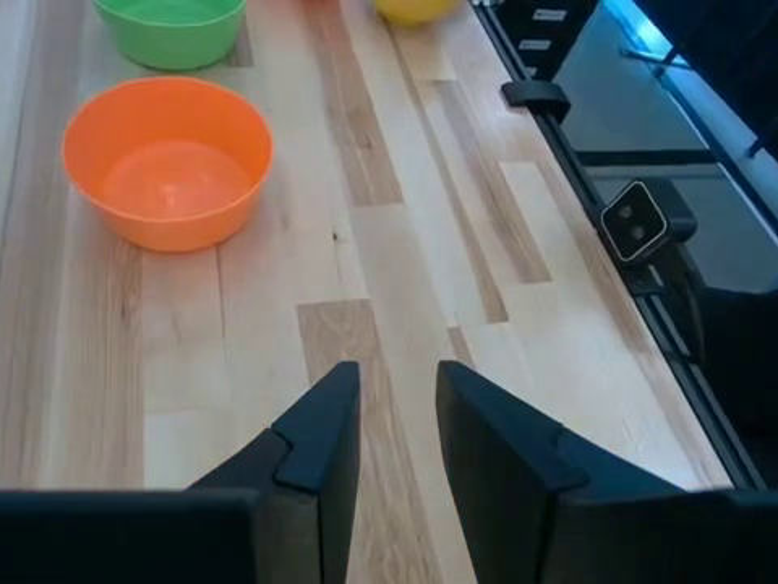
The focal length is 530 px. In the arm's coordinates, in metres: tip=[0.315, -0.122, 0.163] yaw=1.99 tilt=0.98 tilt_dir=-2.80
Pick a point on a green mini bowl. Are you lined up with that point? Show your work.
Green mini bowl: pixel (175, 34)
Where the gripper would land if it went straight down: (334, 548)
Error right in the image ≈ -0.128 m
Error up in the image ≈ 0.325 m
Image right, in the arm's axes = (cos(yaw), sin(yaw)) = (cos(1.99), sin(1.99)) = (-0.407, 0.913)
Image up, in the arm's axes = (-sin(yaw), cos(yaw)) = (-0.913, -0.407)
Move = error right × image right + error up × image up = -0.128 × (-0.407, 0.913) + 0.325 × (-0.913, -0.407) = (-0.245, -0.249) m
New position = tip + move = (0.315, -0.122) + (-0.245, -0.249) = (0.070, -0.371) m
Distance to move = √((-0.245)² + (-0.249)²) = 0.349 m
Lined up (within 0.02 m)? 0.349 ≥ 0.02, so no
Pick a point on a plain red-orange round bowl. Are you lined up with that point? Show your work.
Plain red-orange round bowl: pixel (167, 145)
Where the gripper would land if it went straight down: (334, 548)
Error right in the image ≈ -0.123 m
Error up in the image ≈ 0.245 m
Image right, in the arm's axes = (cos(yaw), sin(yaw)) = (cos(1.99), sin(1.99)) = (-0.407, 0.913)
Image up, in the arm's axes = (-sin(yaw), cos(yaw)) = (-0.913, -0.407)
Move = error right × image right + error up × image up = -0.123 × (-0.407, 0.913) + 0.245 × (-0.913, -0.407) = (-0.174, -0.212) m
New position = tip + move = (0.315, -0.122) + (-0.174, -0.212) = (0.141, -0.334) m
Distance to move = √((-0.174)² + (-0.212)²) = 0.274 m
Lined up (within 0.02 m)? 0.274 ≥ 0.02, so no
